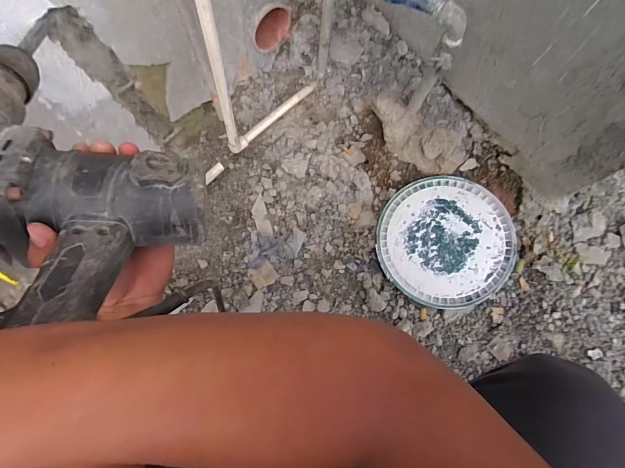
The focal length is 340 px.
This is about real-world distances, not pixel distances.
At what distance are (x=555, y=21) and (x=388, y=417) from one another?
2.030ft

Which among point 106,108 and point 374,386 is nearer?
point 374,386

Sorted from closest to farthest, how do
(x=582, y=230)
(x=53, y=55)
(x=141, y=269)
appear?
(x=141, y=269), (x=53, y=55), (x=582, y=230)

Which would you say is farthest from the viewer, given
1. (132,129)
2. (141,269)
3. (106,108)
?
(132,129)

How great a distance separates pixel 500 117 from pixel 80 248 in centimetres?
75.6

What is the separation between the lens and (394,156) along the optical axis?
826 millimetres

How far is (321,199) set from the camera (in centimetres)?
84.1

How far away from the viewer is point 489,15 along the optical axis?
568 mm

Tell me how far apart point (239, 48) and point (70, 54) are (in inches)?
13.53

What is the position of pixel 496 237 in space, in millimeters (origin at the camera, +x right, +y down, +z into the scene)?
(407, 8, 744)

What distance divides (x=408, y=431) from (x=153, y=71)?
0.696 m

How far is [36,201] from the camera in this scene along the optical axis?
23.8 centimetres

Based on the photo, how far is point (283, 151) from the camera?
864 millimetres

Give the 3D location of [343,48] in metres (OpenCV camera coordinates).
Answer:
(0.072, -0.430, 0.778)

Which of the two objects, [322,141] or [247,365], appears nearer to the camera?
[247,365]

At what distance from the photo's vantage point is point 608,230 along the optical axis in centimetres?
74.5

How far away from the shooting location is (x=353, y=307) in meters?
0.771

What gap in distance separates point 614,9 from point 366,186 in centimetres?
48.4

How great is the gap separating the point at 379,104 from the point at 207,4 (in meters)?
0.430

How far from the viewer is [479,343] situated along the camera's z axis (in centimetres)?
73.3

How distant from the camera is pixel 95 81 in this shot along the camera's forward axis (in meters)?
0.552

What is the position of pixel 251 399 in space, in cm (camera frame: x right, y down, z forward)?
(-2.9, 7.8, 15.8)

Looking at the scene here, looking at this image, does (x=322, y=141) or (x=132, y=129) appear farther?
(x=322, y=141)
